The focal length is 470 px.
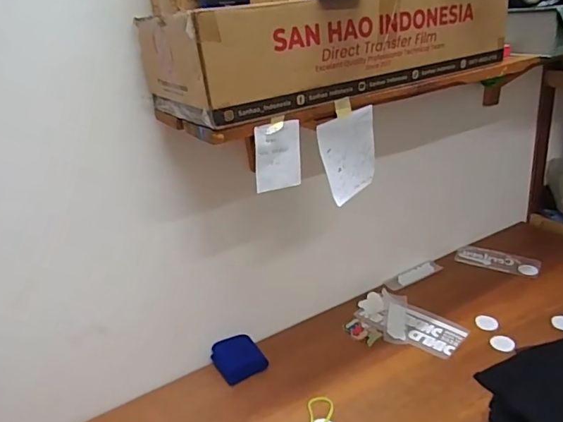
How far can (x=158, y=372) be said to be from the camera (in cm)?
114.0

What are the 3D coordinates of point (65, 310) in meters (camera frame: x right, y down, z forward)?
(-0.463, 0.214, 1.027)

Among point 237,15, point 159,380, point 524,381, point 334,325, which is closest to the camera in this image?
point 237,15

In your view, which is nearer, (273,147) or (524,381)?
(273,147)

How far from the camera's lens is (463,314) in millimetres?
1280

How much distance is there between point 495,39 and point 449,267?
0.784 metres

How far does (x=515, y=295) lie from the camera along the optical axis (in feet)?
4.390

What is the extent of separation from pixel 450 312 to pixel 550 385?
0.358 m

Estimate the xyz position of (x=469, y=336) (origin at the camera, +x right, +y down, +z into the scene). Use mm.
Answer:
(480, 321, 1190)

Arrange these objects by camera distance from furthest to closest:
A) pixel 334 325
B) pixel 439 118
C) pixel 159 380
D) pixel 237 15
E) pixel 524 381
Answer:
pixel 439 118
pixel 334 325
pixel 159 380
pixel 524 381
pixel 237 15

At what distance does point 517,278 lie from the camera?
140.2 centimetres

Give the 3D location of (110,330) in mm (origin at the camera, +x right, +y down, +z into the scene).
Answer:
(-383, 268, 1071)

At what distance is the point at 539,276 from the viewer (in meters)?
1.391

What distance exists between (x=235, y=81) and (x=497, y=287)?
1079 mm

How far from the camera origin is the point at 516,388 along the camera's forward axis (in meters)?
0.986

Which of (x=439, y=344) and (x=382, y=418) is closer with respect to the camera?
(x=382, y=418)

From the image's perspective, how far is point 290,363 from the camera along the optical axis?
1162 millimetres

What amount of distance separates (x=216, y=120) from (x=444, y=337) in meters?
0.857

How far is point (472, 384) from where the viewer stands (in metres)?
1.044

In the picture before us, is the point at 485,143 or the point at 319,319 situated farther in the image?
the point at 485,143

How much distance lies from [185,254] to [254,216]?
7.46 inches

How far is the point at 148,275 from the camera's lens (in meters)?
1.082

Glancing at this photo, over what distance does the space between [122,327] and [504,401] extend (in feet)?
2.771
